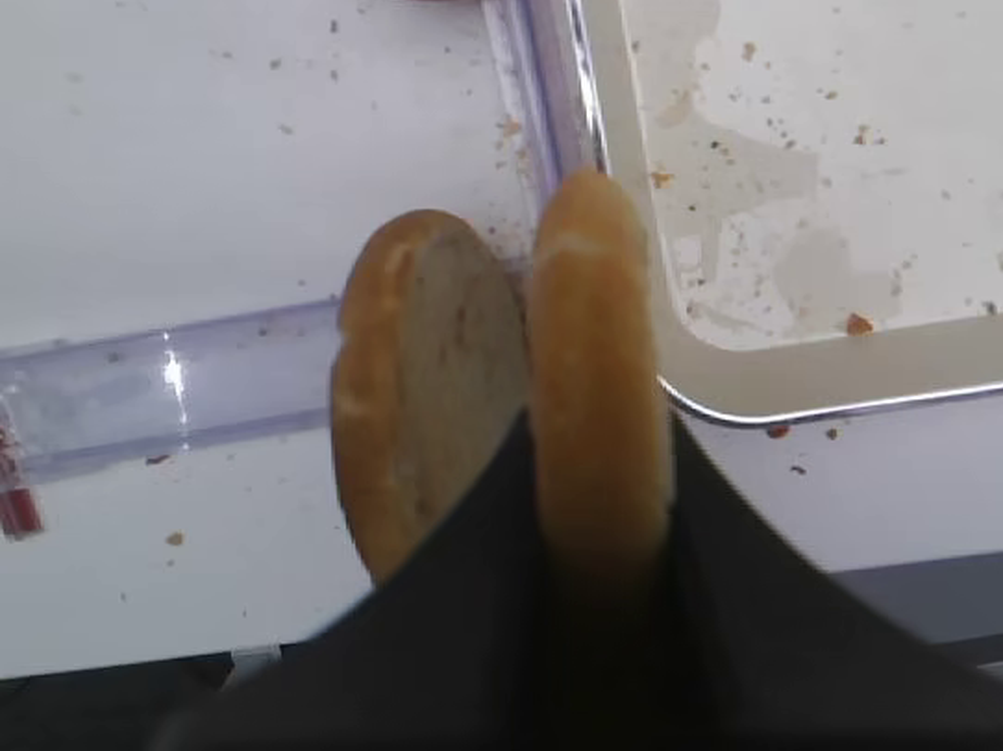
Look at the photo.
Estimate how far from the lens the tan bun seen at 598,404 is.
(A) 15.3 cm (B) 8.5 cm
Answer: B
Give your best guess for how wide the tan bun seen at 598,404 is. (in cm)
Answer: 1.2 cm
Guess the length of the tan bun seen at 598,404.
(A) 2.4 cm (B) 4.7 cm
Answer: B
